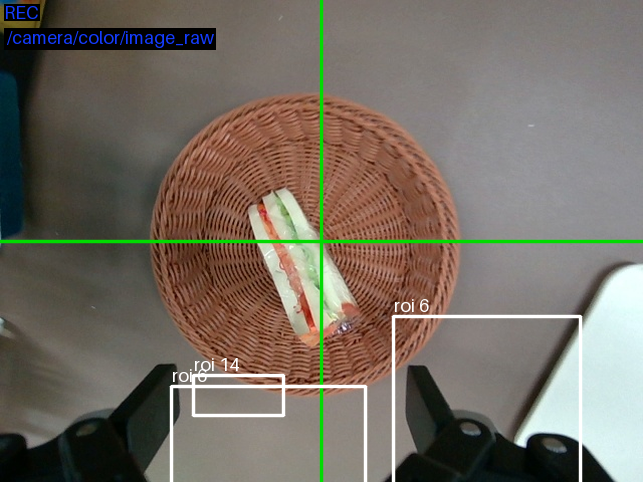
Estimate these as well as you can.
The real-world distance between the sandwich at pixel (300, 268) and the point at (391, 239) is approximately 117 mm.
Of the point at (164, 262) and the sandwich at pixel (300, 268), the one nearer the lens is the sandwich at pixel (300, 268).
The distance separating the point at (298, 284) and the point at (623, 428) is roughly 418 mm.
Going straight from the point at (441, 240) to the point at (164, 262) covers 265 mm.
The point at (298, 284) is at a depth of 322 mm.
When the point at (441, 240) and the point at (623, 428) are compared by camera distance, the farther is the point at (623, 428).
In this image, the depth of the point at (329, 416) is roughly 464 mm.
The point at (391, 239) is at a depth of 401 mm.
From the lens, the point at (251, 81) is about 391 mm away.
